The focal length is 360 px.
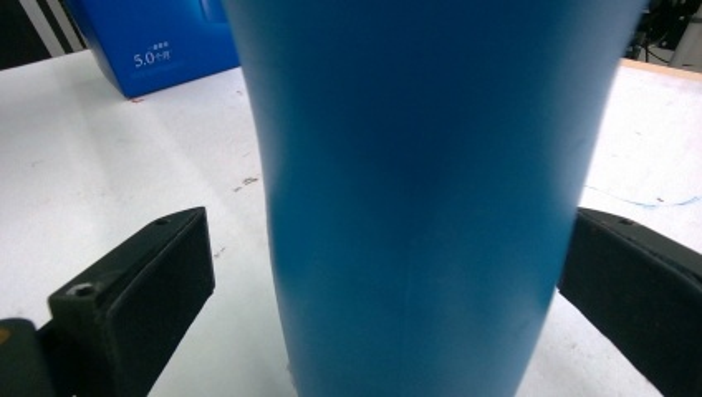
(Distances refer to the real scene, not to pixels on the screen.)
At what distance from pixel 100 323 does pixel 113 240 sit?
0.16 m

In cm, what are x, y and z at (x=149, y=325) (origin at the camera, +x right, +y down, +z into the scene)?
(-3.6, 2.3, 6.5)

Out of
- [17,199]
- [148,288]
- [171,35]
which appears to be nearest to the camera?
[148,288]

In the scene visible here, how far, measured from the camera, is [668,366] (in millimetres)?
66

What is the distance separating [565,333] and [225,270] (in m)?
0.15

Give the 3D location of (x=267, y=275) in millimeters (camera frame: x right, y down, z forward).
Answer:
(-39, 36, 167)

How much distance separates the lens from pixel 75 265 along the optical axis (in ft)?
0.58

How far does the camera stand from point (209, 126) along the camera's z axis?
28.2 cm

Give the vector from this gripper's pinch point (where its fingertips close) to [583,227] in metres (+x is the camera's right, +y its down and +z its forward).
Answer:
(0.046, 0.000, -0.029)

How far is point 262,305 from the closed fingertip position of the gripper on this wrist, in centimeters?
7.4

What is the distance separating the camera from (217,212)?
0.20m

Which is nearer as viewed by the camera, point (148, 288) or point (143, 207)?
point (148, 288)

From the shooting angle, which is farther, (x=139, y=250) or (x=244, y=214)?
(x=244, y=214)

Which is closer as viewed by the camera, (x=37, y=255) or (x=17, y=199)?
(x=37, y=255)

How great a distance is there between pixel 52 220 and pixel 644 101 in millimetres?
414

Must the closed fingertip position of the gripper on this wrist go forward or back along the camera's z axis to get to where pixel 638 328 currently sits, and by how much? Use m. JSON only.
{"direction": "back", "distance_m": 0.041}

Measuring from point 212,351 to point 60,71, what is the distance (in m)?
0.44

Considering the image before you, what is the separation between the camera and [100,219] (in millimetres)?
203

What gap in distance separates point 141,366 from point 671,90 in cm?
38.9

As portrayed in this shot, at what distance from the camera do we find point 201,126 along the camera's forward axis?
0.28 meters

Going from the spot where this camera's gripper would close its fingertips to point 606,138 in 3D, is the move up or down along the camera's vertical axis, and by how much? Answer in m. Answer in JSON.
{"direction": "up", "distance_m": 0.047}

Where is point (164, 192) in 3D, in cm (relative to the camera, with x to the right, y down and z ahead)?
(-11.4, -0.3, 22.0)

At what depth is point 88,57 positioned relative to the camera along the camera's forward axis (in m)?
0.45

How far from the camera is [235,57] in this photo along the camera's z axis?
0.37 meters

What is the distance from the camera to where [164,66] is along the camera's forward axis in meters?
0.34

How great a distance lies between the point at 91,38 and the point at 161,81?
6.6 cm

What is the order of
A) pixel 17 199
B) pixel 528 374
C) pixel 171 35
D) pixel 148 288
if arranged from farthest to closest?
pixel 171 35 → pixel 17 199 → pixel 528 374 → pixel 148 288
